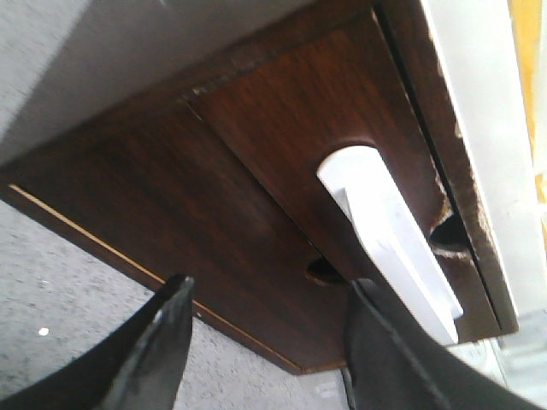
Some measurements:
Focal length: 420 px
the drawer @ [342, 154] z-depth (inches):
7.3
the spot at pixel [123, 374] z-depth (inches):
2.7
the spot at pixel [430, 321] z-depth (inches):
9.5
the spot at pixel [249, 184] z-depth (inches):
8.0
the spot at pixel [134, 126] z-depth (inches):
7.0
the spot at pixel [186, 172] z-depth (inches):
7.8
